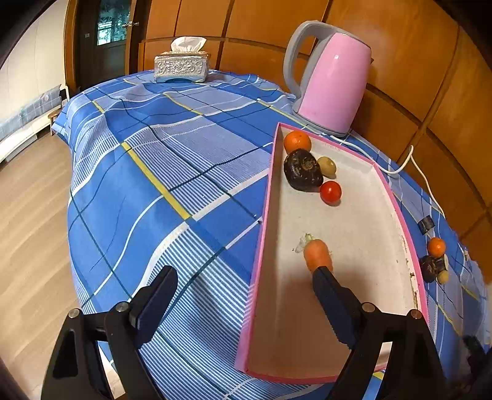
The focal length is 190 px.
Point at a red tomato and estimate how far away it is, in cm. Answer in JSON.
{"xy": [330, 192], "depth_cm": 19.5}
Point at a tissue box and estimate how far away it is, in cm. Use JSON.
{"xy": [182, 66], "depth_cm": 41.5}
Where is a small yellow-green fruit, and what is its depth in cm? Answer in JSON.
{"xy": [327, 166], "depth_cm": 23.0}
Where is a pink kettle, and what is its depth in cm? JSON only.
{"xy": [330, 83], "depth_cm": 27.4}
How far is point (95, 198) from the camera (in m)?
0.18
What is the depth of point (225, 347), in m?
0.12
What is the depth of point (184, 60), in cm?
40.3
